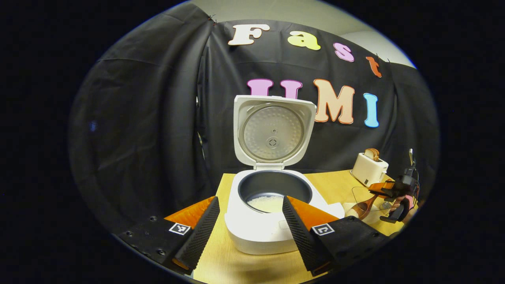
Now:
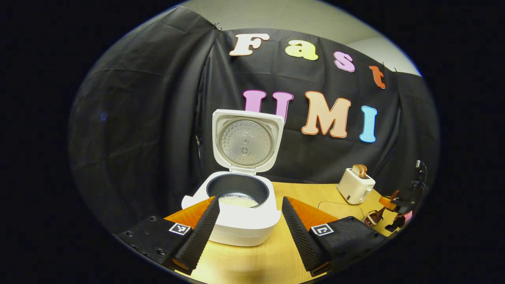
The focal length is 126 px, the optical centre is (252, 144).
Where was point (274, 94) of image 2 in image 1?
[282, 83]
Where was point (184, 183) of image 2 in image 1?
[191, 189]
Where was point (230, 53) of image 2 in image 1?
[229, 42]
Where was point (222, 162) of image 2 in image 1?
[244, 159]
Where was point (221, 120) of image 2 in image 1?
[245, 108]
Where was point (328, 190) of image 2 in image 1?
[345, 177]
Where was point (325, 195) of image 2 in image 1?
[344, 182]
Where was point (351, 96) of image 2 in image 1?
[354, 84]
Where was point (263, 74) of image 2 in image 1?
[268, 62]
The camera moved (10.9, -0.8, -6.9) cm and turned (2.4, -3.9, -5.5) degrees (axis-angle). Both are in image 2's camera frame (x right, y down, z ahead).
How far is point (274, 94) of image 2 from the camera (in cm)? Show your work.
Match in image 1: (282, 83)
Lens distortion: too large to triangulate
Depth by eye ≈ 68.3 cm
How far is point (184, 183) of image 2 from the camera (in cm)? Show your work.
Match in image 1: (191, 189)
Lens distortion: too large to triangulate
Depth by eye ≈ 68.7 cm
